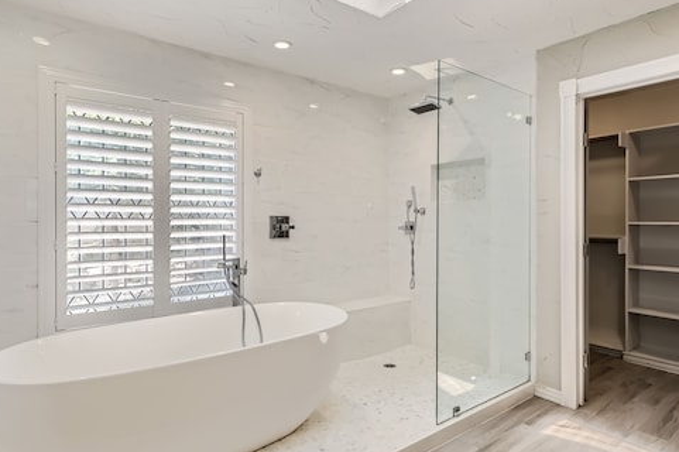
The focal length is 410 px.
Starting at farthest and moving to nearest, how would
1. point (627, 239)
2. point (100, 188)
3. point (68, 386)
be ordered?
point (627, 239) → point (100, 188) → point (68, 386)

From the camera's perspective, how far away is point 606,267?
12.7ft

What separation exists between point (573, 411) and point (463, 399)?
780 millimetres

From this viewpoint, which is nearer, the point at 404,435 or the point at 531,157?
the point at 404,435

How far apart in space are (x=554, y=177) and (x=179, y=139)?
8.57ft

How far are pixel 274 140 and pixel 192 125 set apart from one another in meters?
0.65

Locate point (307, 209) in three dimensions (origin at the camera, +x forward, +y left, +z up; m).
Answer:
(3.54, 0.28, 0.14)

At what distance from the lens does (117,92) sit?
8.69 feet

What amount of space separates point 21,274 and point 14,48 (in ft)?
4.18

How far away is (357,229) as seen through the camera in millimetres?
3901

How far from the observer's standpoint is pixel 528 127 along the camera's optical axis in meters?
2.92

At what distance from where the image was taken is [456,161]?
8.84 ft

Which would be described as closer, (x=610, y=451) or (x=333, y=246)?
(x=610, y=451)

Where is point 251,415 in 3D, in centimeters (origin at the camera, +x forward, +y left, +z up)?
(205, 43, -94)

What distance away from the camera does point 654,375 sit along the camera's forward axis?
3.22m

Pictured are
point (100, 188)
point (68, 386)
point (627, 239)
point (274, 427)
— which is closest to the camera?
point (68, 386)

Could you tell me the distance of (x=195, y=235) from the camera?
294cm

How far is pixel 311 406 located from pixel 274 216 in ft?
5.04

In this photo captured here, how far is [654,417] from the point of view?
99.7 inches

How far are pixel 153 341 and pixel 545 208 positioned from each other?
2745 millimetres

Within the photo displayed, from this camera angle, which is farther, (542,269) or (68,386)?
(542,269)

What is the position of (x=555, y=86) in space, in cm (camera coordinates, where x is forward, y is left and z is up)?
(276, -149, 96)

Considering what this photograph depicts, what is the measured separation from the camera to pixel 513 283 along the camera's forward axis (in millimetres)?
2944
